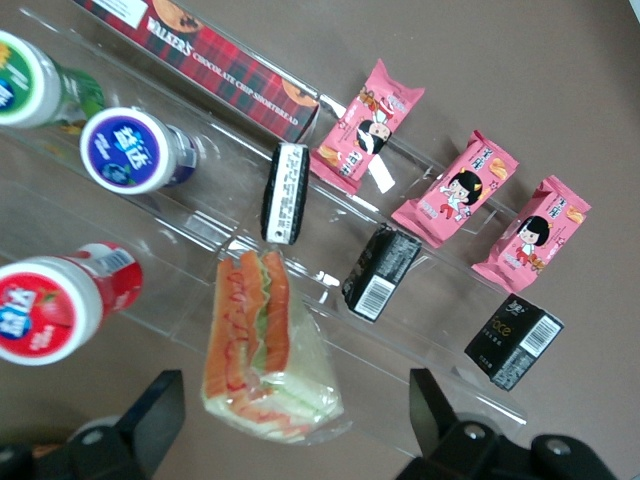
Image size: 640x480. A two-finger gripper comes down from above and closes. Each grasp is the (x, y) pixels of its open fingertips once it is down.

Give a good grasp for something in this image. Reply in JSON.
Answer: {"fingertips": [[342, 250], [408, 282]]}

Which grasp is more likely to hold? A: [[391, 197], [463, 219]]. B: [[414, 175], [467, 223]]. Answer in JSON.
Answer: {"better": "B", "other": "blocked"}

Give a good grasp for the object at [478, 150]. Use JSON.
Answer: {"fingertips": [[426, 155], [480, 216]]}

